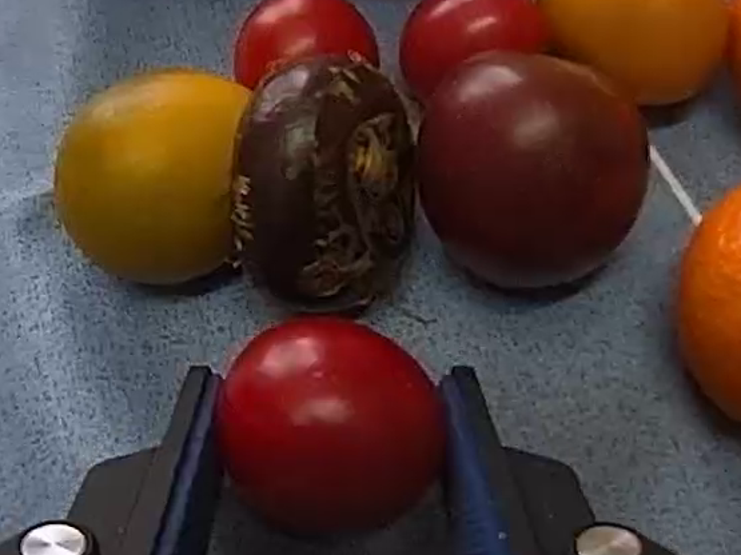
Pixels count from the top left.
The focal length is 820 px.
Question: If you crop this photo a little at a time from the top edge, which of the yellow-green fruit @ <150, 147> or the red tomato @ <327, 418> gets cut off first?
Answer: the yellow-green fruit

Question: Seen from the camera, does reaching the yellow-green fruit @ <150, 147> from its right put the hand between the red tomato @ <327, 418> and the yellow-green fruit @ <150, 147>?
Answer: yes

Question: Sliding the red tomato @ <327, 418> toward the yellow-green fruit @ <150, 147>? Push it left or right, as the camera sees it?
Answer: left

